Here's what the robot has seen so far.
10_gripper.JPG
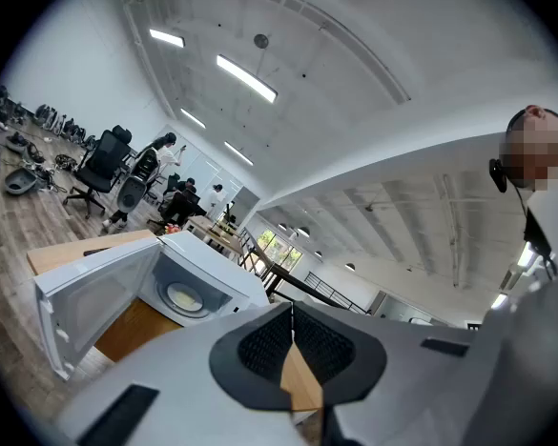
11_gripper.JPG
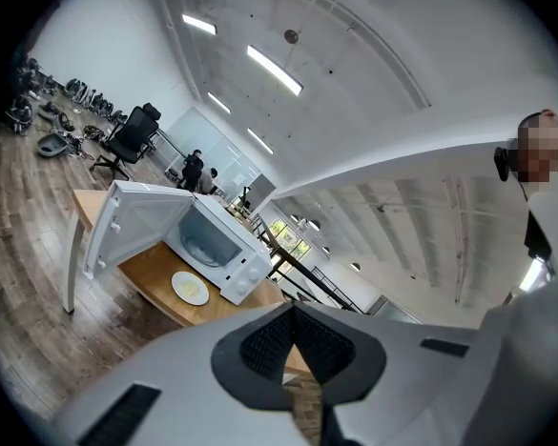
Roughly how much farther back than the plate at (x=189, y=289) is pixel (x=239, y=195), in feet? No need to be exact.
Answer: by 16 feet
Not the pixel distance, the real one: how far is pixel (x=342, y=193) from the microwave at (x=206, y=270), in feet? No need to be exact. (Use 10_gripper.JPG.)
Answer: It comes to 14 feet.
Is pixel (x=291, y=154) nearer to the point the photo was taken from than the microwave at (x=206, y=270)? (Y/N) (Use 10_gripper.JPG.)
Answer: N
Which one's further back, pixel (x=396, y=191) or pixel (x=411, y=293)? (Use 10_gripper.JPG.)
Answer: Pixel (x=411, y=293).
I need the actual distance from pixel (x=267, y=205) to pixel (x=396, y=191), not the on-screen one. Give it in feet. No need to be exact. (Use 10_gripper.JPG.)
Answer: That's roughly 12 feet.
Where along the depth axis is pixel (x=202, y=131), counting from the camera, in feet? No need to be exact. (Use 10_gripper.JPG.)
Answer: Roughly 15 feet.
